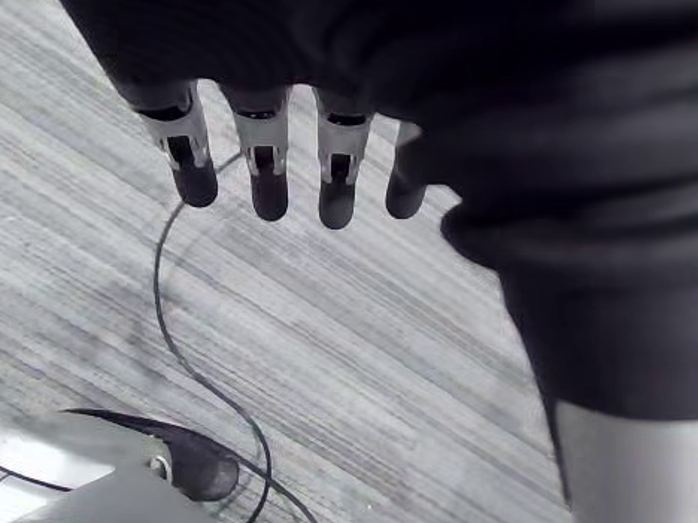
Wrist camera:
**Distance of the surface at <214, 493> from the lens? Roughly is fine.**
0.54 m

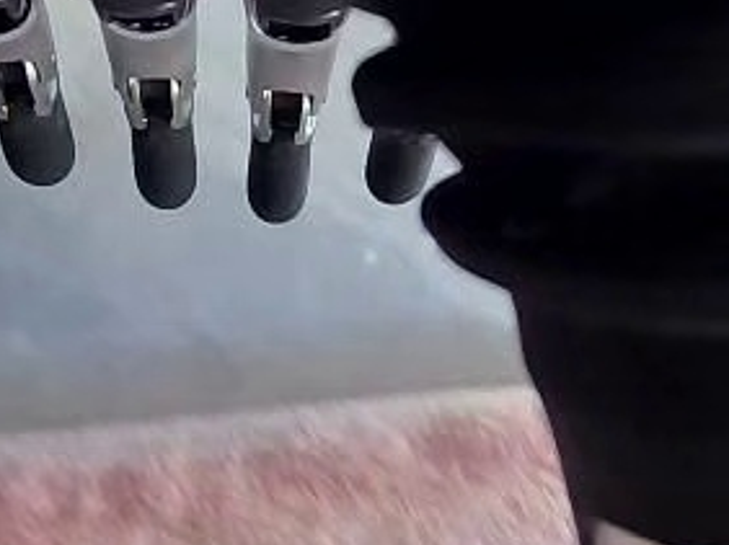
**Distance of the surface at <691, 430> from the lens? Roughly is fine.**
0.06 m

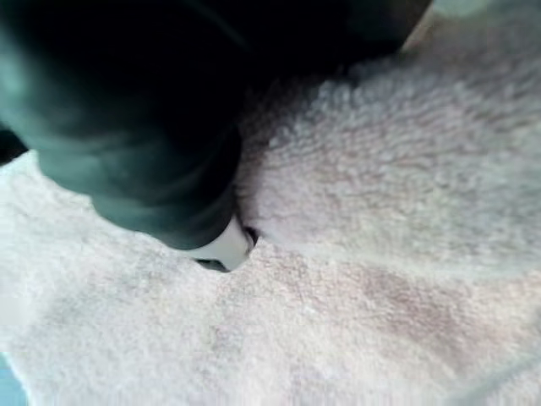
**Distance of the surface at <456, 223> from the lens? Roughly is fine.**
0.09 m

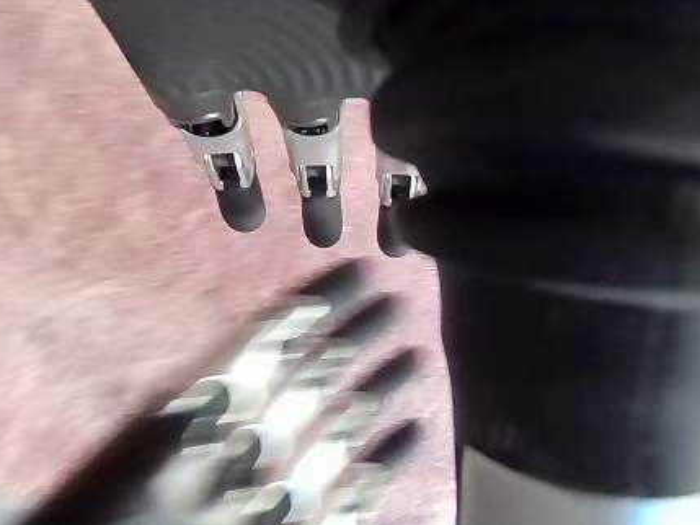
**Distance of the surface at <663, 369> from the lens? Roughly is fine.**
0.05 m

